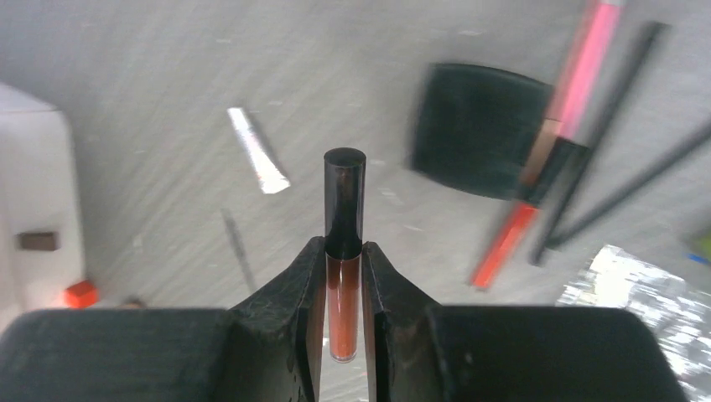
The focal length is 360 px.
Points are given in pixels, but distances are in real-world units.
the spot at pixel column 698, row 260 distance from the spot at pixel column 686, row 59 - 10 cm.
distance camera to the spot at pixel column 686, row 193 - 18 cm.
measured depth of the spot at pixel column 368, row 34 - 23 cm.
larger camera distance the spot at pixel column 691, row 342 or the spot at pixel column 686, row 59 - The spot at pixel column 691, row 342.
the spot at pixel column 169, row 229 to the spot at pixel column 368, row 34 straight line - 28 cm.
the spot at pixel column 169, row 229 vs the spot at pixel column 698, row 260 farther - The spot at pixel column 169, row 229.
the spot at pixel column 106, row 291 distance from viewpoint - 46 cm.
